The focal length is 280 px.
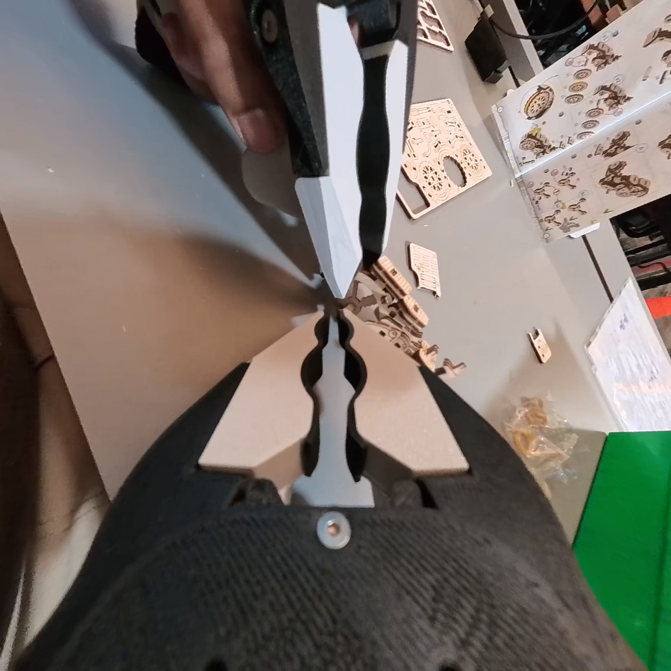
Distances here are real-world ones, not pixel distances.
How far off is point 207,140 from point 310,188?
9.0 centimetres

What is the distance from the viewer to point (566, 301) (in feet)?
1.090

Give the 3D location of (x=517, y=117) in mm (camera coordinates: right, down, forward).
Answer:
(204, -244, 316)

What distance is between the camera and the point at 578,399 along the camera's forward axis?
0.291 m

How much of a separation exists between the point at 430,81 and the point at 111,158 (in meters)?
0.312

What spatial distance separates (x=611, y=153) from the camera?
0.293m

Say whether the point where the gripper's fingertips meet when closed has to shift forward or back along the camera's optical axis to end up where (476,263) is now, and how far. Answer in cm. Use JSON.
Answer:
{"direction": "forward", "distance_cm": 10.1}

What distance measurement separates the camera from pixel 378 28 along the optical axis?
0.107 metres

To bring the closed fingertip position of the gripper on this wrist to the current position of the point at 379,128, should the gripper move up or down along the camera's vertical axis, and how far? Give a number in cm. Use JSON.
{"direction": "up", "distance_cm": 7.6}

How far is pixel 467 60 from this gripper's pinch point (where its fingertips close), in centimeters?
41.5

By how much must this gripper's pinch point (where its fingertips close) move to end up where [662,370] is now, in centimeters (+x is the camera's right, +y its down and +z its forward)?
(52.8, 7.1, 30.2)

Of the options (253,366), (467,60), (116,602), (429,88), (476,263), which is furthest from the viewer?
(467,60)

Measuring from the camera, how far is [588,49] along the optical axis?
0.901 ft

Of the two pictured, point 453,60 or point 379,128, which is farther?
point 453,60

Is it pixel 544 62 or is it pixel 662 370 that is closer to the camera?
pixel 662 370

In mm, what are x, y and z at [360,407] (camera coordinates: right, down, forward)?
(7, 20, 79)

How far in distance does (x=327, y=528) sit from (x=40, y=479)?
110 millimetres

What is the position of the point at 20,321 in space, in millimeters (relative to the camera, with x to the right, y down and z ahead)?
(-115, -5, 102)

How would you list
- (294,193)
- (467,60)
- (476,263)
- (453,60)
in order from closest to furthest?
1. (294,193)
2. (476,263)
3. (453,60)
4. (467,60)

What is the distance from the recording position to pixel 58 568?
0.093 metres

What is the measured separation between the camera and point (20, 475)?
94 mm

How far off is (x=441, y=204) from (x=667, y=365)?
1.786ft

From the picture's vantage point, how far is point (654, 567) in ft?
0.613

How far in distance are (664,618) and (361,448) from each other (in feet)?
0.815

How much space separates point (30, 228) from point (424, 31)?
0.405 m

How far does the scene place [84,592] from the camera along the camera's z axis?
0.150 ft

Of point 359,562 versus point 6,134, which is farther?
point 6,134
